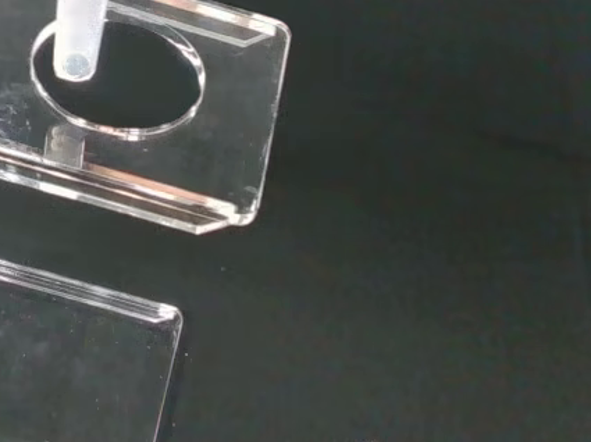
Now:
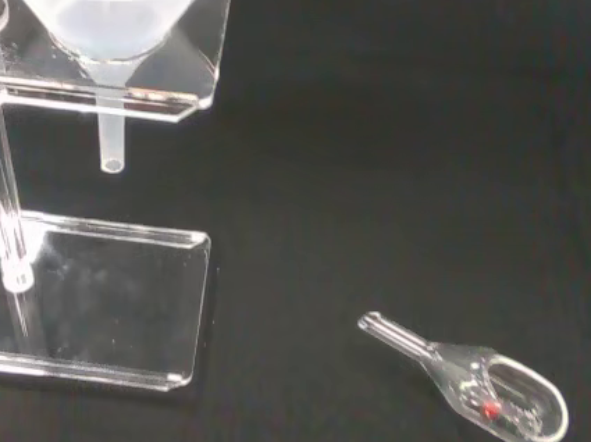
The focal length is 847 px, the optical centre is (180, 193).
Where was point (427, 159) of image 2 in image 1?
[443, 248]
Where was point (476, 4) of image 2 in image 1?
[508, 68]
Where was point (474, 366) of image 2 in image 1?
out of view
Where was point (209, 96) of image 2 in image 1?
[250, 207]
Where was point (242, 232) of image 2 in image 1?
[221, 312]
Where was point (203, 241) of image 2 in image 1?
[173, 317]
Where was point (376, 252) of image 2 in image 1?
[376, 360]
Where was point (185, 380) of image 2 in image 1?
out of view
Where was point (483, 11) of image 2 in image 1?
[515, 78]
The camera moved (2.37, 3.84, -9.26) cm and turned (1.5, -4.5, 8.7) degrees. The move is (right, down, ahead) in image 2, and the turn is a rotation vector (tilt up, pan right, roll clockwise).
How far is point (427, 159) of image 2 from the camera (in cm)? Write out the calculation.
Match in image 1: (443, 248)
Lens distortion: small
Corrected for the turn = (443, 248) rotated by (-1.5, 4.5, -8.7) degrees = (525, 225)
Disparity in x = 525 − 427 = 98 px
Pixels from centre = 525 − 180 = 345 px
Depth = (focal length × move right − pixels from centre × move ahead) ÷ disparity = (847 × 2.37 − 345 × (-9.26)) ÷ 98 = (2007.39 − (-3194.7)) ÷ 98 = 5202.09 ÷ 98 = 53.1 cm
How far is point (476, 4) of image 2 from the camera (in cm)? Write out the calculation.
Match in image 1: (508, 68)
Lens distortion: small
Corrected for the turn = (508, 68) rotated by (-1.5, 4.5, -8.7) degrees = (563, 32)
Disparity in x = 563 − 476 = 87 px
Pixels from centre = 563 − 180 = 383 px
Depth = (focal length × move right − pixels from centre × move ahead) ÷ disparity = (847 × 2.37 − 383 × (-9.26)) ÷ 87 = (2007.39 − (-3546.58)) ÷ 87 = 5553.97 ÷ 87 = 63.8 cm
